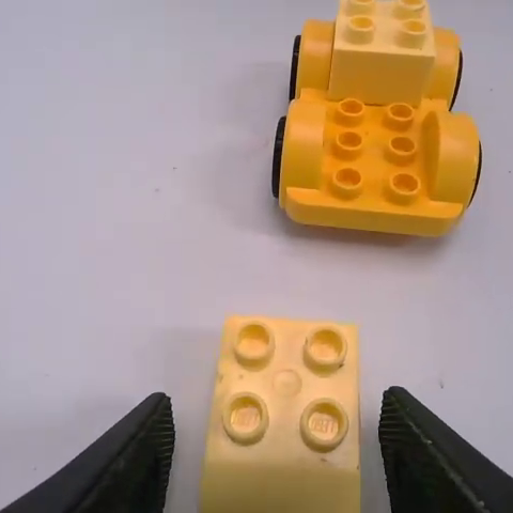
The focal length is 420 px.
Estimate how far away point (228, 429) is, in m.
0.083
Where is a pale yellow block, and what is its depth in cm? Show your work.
Position in the image: (379, 66)
Endpoints: (331, 52), (435, 52)
Span in pixels = 435 - 331 = 104 px
Physical span ≈ 3.2 cm
Depth = focal length × physical span / span in pixels = 420 × 3.2 / 104 = 12.9 cm
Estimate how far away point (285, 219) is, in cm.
14.3
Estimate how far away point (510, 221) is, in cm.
14.2
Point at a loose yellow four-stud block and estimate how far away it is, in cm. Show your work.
Position in the image: (288, 465)
Endpoints: (211, 414), (359, 414)
Span in pixels = 359 - 211 = 148 px
Physical span ≈ 3.1 cm
Depth = focal length × physical span / span in pixels = 420 × 3.1 / 148 = 8.8 cm
